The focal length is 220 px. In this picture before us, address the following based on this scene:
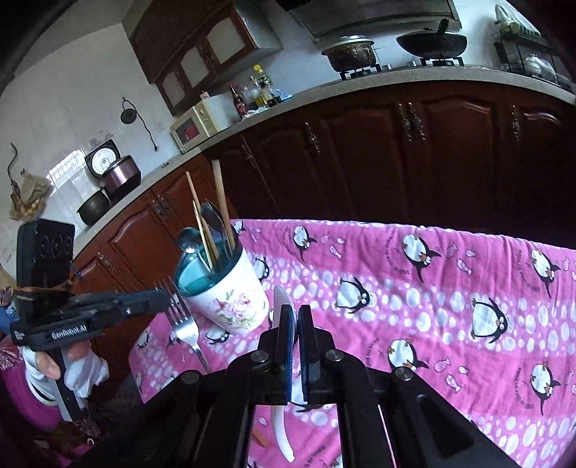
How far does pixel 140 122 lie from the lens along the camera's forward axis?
4.139 feet

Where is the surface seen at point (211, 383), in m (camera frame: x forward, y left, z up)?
(0.066, 0.028, -0.046)

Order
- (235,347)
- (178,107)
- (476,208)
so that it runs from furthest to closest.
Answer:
(178,107), (476,208), (235,347)

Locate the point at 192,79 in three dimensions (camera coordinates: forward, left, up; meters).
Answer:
(1.117, 0.711, 1.290)

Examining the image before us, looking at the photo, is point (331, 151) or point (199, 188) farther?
point (199, 188)

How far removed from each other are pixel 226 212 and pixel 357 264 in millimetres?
192

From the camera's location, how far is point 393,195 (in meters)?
0.86

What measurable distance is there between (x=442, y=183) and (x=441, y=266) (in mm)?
680

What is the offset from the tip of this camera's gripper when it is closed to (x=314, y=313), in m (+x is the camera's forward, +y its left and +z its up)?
(0.178, -0.033, -0.045)

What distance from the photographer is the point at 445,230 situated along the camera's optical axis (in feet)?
0.79

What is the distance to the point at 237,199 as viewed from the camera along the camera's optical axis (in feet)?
4.68

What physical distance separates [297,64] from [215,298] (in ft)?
4.94

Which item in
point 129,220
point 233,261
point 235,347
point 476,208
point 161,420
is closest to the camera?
point 161,420

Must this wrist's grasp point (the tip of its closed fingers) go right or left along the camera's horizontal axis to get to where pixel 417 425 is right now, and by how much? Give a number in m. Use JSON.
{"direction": "right", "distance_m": 0.036}

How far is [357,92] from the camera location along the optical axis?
61.8cm

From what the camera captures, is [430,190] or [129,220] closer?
[430,190]

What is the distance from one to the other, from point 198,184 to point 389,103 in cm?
115.1

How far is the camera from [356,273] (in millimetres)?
308

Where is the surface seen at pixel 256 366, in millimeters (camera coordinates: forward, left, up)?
(74, 12, -40)

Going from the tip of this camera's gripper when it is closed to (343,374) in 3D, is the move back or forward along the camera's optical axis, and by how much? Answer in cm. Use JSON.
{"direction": "back", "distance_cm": 5.8}

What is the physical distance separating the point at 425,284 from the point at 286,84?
1.53m

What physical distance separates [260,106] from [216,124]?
1.246 feet

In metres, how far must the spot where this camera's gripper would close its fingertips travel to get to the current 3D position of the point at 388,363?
0.16

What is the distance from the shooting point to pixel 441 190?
71.0 centimetres

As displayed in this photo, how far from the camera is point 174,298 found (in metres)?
0.18

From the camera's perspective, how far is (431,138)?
59.6 centimetres

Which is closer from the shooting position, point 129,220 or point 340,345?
point 340,345
